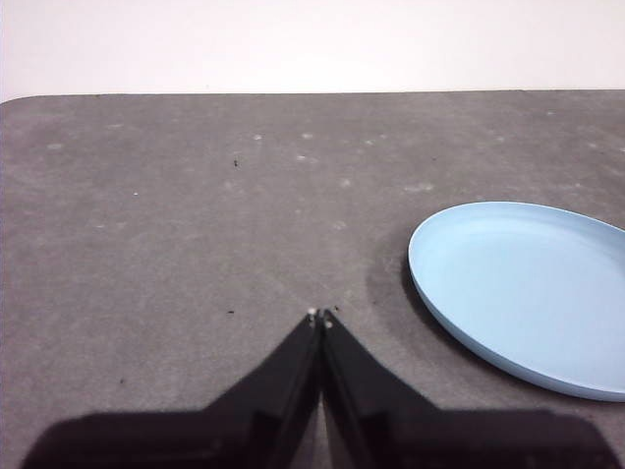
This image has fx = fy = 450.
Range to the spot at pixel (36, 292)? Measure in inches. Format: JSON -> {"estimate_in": 12.4}
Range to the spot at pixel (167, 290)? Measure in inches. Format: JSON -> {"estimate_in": 12.6}
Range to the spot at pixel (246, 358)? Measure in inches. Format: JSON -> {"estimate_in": 10.7}
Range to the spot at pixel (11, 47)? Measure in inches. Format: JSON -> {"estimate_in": 25.7}
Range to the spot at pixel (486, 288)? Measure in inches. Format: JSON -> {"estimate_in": 12.9}
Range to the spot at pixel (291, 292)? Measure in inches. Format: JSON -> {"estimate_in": 12.7}
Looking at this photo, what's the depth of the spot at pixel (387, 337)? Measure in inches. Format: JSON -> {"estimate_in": 11.4}
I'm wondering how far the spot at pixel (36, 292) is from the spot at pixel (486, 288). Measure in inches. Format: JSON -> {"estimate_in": 12.6}
